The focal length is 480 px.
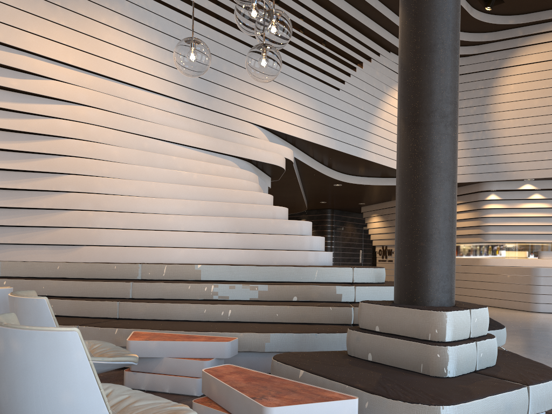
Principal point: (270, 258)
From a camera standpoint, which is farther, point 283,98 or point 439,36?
point 283,98

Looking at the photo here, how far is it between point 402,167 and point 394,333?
1.04 meters

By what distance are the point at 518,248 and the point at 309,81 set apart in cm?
653

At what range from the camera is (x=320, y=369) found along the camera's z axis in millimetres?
2721

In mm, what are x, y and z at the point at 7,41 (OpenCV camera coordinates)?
(-2387, -1968, 4318)

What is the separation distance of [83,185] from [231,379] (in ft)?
10.8

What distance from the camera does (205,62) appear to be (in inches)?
82.5

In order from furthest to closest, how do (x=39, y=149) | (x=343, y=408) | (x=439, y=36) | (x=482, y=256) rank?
(x=482, y=256), (x=39, y=149), (x=439, y=36), (x=343, y=408)

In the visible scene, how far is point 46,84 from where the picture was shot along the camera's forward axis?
4626mm

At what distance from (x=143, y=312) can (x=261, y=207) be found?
6.28 feet

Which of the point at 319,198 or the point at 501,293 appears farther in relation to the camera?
the point at 319,198

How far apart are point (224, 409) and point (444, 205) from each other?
1.77m

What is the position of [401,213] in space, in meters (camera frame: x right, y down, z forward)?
(0.83, -0.29, 3.00)

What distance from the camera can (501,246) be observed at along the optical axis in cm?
1096

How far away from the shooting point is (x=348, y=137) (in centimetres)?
849

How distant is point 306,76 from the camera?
7568mm

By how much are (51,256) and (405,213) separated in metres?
3.63

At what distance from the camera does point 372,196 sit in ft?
41.9

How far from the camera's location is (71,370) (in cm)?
146

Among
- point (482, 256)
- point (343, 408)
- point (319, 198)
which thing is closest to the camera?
point (343, 408)

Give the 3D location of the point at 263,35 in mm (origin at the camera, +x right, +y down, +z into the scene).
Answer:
(-29, -965, 2060)

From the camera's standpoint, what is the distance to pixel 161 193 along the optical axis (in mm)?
5247
